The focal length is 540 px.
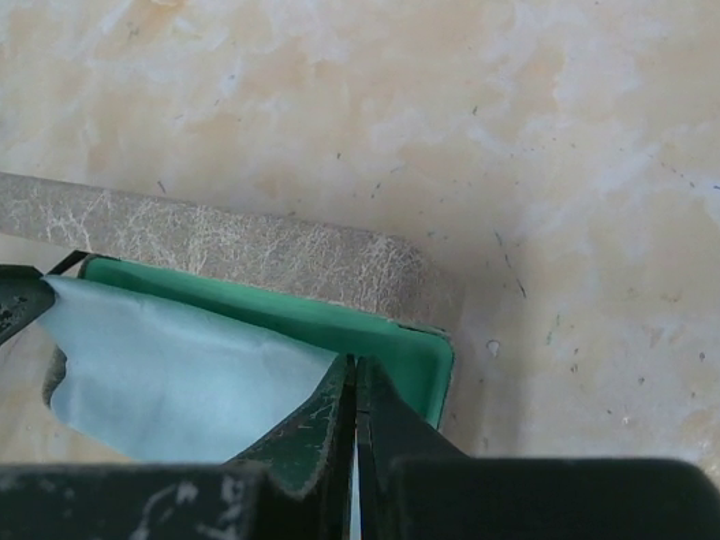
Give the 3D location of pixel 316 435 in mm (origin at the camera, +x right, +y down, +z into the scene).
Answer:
(-7, 28, 89)

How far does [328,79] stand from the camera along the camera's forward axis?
21.6 centimetres

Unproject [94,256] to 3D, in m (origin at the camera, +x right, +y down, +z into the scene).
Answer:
(-0.107, -0.005, 0.218)

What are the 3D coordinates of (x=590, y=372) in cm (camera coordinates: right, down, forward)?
(7.1, 3.2, 16.2)

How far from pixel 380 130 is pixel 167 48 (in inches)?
4.63

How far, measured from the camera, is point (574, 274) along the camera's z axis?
0.555 ft

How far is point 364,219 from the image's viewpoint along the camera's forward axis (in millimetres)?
199

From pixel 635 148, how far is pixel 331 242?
11.8 centimetres

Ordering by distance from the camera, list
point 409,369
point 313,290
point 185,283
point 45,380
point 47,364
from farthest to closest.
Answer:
point 47,364
point 45,380
point 185,283
point 409,369
point 313,290

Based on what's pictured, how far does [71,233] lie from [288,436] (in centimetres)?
8.3

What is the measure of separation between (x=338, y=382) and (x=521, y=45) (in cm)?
14.1

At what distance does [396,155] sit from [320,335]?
7.3cm

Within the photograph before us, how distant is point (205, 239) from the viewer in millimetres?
119

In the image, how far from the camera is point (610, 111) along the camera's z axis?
175 mm

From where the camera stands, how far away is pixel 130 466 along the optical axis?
3.4 centimetres

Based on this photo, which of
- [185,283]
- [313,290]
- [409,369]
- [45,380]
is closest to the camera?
[313,290]

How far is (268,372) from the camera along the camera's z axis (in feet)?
0.569

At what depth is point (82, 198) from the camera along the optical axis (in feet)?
0.440

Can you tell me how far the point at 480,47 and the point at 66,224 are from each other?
0.149m

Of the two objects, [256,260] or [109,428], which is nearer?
[256,260]

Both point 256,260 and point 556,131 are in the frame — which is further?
point 556,131

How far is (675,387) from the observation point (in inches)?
6.02

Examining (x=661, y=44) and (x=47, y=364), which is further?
(x=47, y=364)
